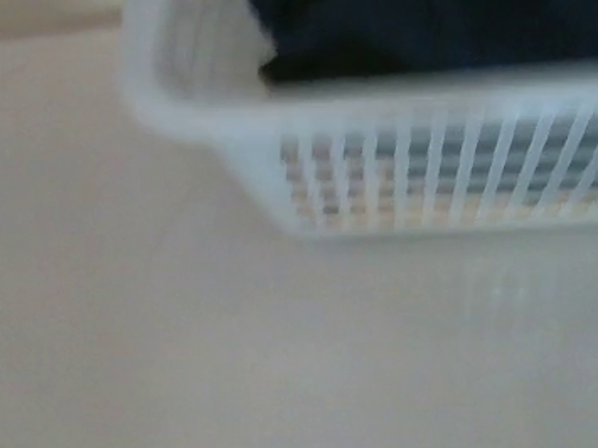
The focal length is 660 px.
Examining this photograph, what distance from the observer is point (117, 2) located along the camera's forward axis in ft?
1.446

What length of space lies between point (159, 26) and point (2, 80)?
0.221 meters

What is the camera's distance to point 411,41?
247 millimetres

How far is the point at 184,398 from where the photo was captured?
25.1 centimetres

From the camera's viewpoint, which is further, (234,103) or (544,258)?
(544,258)

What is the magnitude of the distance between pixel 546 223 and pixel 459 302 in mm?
46

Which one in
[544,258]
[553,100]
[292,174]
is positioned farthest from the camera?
[544,258]

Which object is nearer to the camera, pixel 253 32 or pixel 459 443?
pixel 459 443

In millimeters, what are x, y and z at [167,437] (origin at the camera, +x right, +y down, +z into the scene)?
(-49, 80, 242)

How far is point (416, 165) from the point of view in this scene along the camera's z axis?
0.216 metres

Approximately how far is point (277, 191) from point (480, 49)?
0.086m

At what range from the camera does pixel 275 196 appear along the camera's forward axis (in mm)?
241

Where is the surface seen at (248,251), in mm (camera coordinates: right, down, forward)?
(-23, 13, 293)

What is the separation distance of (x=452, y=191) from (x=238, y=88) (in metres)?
0.106

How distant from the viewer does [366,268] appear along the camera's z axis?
280mm

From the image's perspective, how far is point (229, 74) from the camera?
281 millimetres

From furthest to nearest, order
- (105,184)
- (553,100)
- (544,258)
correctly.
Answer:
(105,184) > (544,258) > (553,100)

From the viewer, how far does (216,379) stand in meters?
0.255

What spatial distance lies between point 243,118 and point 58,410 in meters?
0.145

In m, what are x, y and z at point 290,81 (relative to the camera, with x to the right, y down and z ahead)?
(-0.004, -0.062, 0.295)

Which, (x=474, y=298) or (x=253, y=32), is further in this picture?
(x=253, y=32)

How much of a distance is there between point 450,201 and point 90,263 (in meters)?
0.163

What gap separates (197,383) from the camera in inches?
10.02
